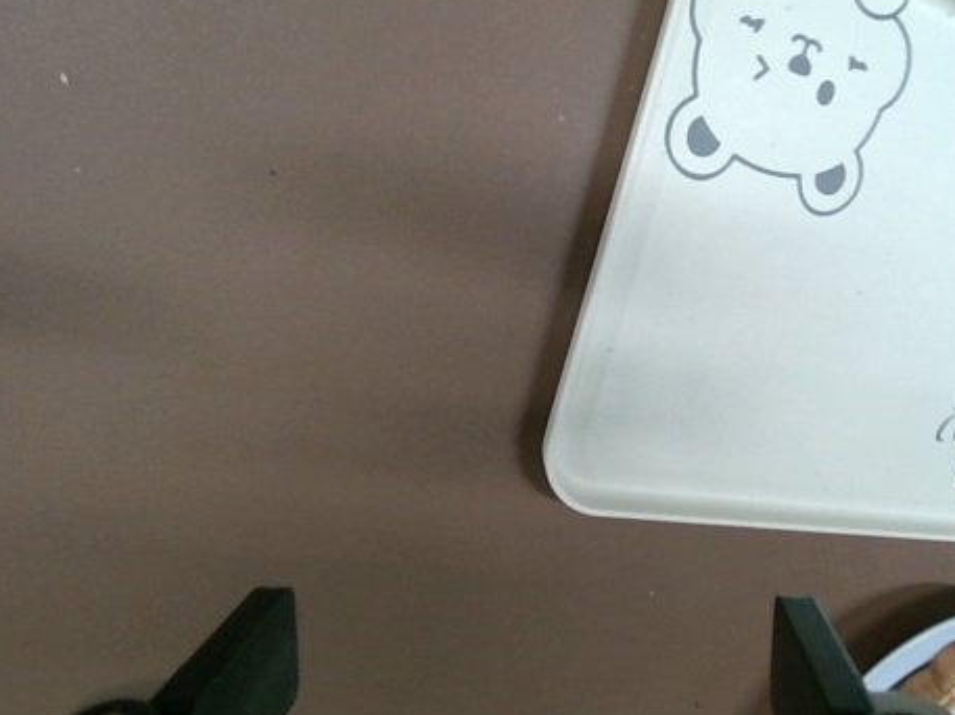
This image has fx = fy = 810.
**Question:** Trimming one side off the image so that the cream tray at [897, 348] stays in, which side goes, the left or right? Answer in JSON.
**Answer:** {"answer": "left"}

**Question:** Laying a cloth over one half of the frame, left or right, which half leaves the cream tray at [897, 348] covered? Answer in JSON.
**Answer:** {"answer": "right"}

